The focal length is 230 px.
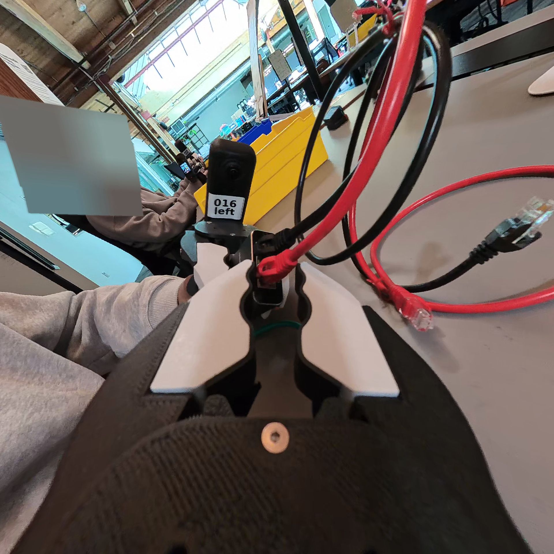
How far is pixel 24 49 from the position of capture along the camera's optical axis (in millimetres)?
3575

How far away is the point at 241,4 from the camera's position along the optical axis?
4.921 m

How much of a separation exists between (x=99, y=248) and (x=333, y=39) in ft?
19.648

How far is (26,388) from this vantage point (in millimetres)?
247

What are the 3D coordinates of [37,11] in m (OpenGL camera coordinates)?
(-3.331, 3.683, -3.227)

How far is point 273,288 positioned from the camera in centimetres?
15.5

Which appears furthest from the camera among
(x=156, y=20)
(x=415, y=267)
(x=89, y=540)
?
(x=156, y=20)

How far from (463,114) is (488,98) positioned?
0.097 ft

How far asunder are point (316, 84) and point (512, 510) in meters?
1.821

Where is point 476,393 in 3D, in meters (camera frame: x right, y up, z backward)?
(0.104, -0.061, -0.122)

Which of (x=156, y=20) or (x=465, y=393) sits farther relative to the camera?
(x=156, y=20)

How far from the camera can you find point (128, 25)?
435.6 cm

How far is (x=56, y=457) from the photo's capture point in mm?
238

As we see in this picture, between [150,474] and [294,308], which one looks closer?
[150,474]

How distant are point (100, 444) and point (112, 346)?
36.5 centimetres

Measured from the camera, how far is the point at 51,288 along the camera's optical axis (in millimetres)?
3077

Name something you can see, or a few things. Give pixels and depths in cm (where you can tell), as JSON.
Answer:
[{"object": "grey table", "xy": [479, 374], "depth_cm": 12.6}, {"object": "red ethernet cord plug", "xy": [274, 265]}]

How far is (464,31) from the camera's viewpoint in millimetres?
2014
